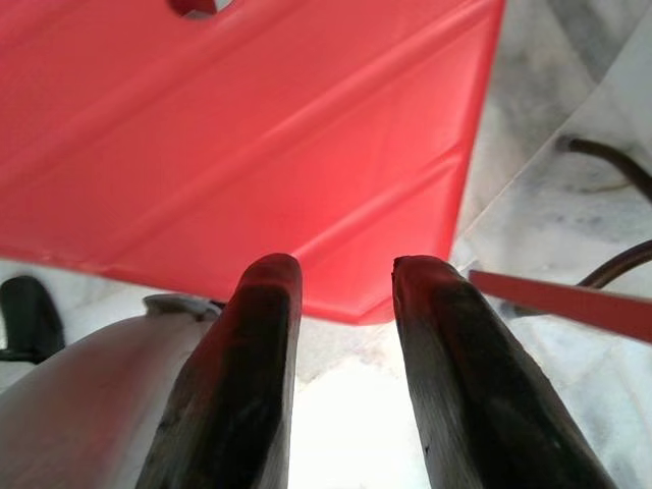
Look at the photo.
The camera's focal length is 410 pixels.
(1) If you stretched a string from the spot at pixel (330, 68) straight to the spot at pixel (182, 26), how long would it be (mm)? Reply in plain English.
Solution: Approximately 62 mm.
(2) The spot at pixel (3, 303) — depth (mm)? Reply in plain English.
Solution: It's 578 mm away.
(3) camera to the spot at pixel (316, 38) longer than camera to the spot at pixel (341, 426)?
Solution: no
